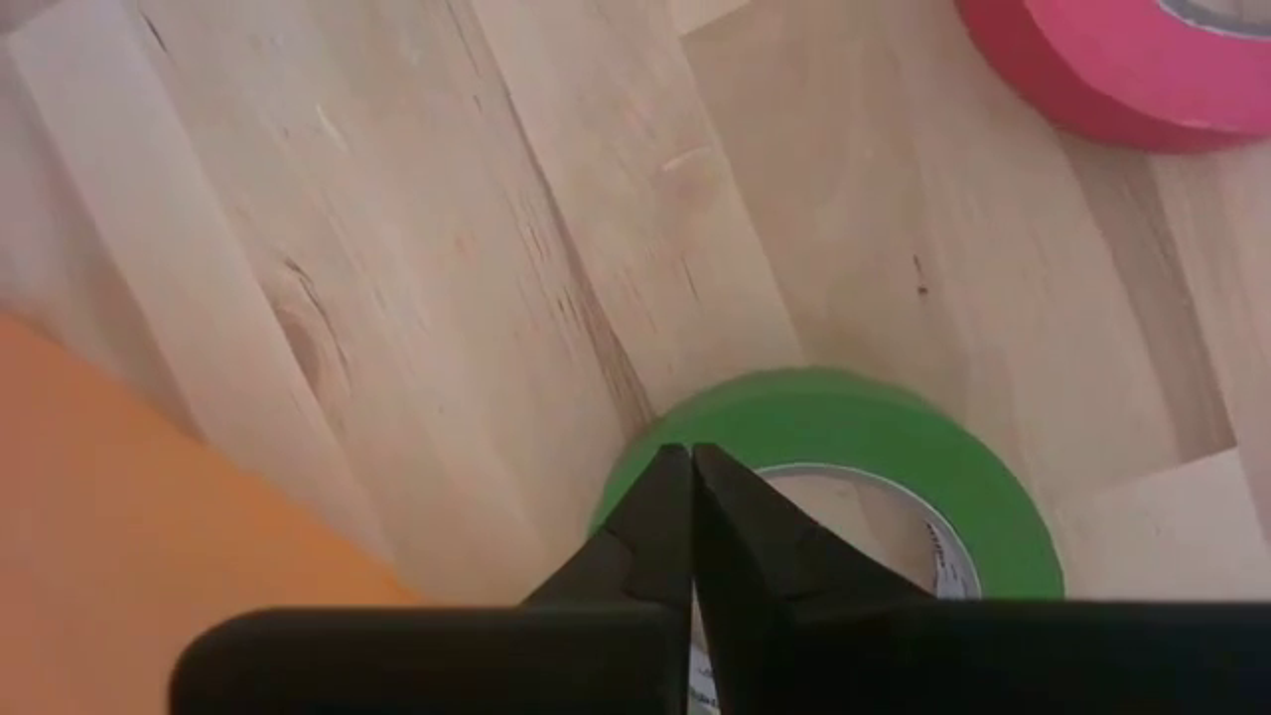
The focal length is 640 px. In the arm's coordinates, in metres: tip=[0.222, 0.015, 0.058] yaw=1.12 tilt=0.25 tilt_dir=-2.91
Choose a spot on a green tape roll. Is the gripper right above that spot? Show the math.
Green tape roll: at (787, 418)
Where the gripper would land: (705, 404)
Error right in the image ≈ 0.019 m
Error up in the image ≈ -0.002 m
Image right, in the arm's axes = (cos(yaw), sin(yaw)) = (cos(1.12), sin(1.12)) = (0.436, 0.900)
Image up, in the arm's axes = (-sin(yaw), cos(yaw)) = (-0.900, 0.436)
Move = error right * image right + error up * image up = 0.019 * (0.436, 0.900) + (-0.002) * (-0.900, 0.436) = (0.010, 0.016) m
New position = tip + move = (0.222, 0.015) + (0.010, 0.016) = (0.232, 0.031) m
Distance to move = sqrt(0.010^2 + 0.016^2) = 0.019 m
Lined up (within 0.02 m)? 0.019 < 0.02, so yes
